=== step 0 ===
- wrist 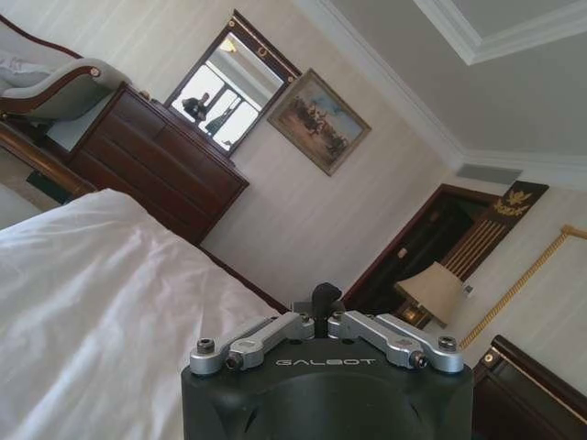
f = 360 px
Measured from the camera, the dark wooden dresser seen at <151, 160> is 2.6 m away.
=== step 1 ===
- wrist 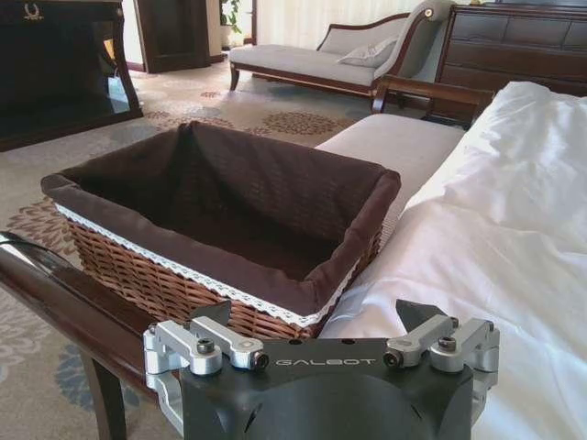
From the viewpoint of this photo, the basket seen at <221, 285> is 0.4 m away.
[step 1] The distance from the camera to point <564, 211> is 0.6 m.
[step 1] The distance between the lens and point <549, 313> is 0.4 m.
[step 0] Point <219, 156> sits 2.8 m from the camera.
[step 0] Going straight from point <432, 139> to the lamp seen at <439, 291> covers 1.7 m.
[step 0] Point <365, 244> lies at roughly 3.6 m from the camera.
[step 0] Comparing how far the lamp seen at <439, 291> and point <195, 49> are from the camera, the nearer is the lamp seen at <439, 291>.
